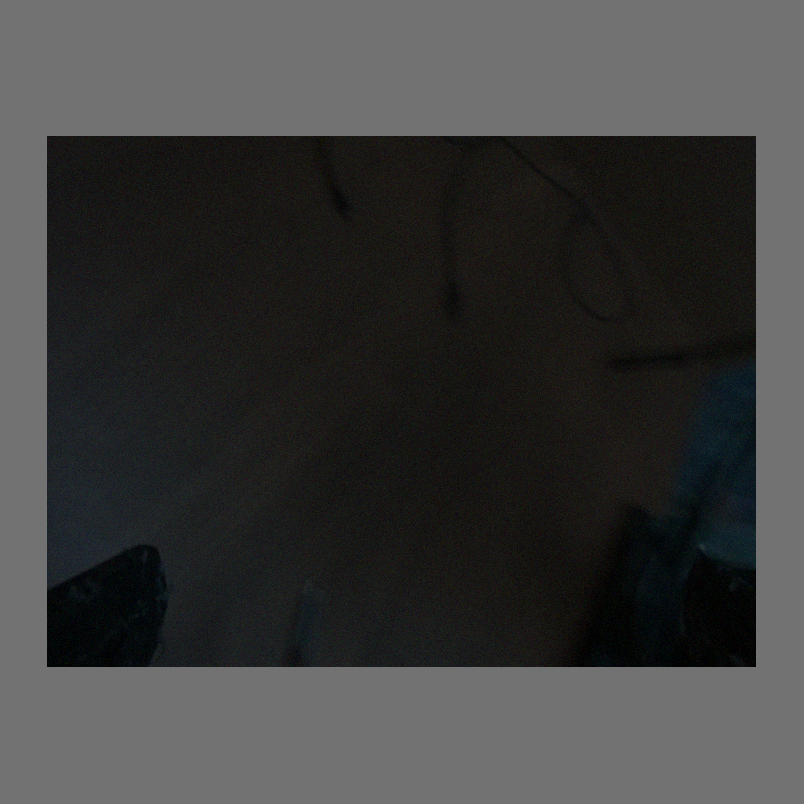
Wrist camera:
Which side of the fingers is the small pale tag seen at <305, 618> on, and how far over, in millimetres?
Left by 90 millimetres
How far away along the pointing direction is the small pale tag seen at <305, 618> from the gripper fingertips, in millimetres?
198 millimetres
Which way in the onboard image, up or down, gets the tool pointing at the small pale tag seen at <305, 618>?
Down
